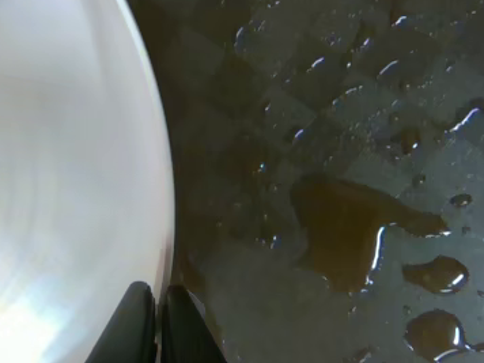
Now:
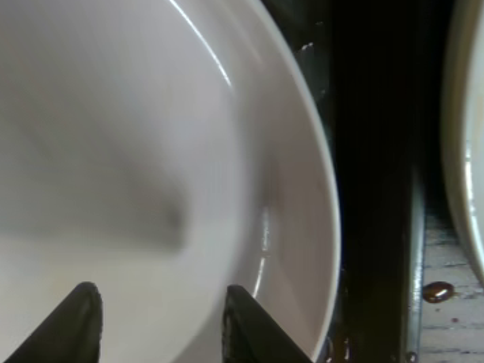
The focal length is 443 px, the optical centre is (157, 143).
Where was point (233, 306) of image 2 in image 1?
on the gripper
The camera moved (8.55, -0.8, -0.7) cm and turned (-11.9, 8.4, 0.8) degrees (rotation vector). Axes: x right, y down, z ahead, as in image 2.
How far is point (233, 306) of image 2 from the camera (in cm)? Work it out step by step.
Match in image 1: it moves with the camera, so can't triangulate
Depth ≈ 8.4 cm
